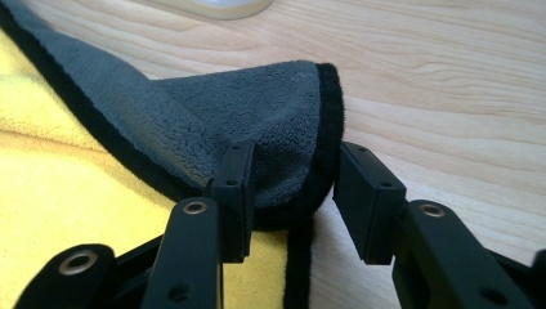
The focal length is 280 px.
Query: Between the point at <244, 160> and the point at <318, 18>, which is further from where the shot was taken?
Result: The point at <318, 18>
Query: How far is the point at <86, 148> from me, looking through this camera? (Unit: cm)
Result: About 14.3 centimetres
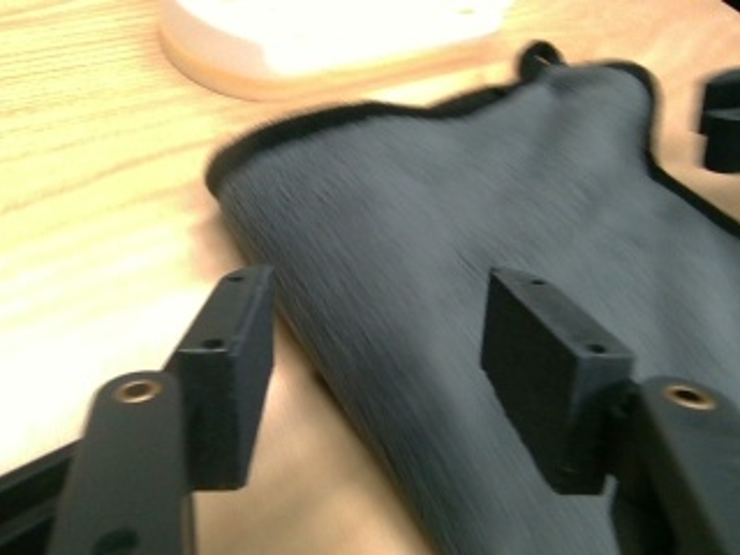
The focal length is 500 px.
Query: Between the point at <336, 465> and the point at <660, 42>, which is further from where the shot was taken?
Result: The point at <660, 42>
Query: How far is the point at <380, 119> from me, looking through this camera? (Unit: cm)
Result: About 16.3 centimetres
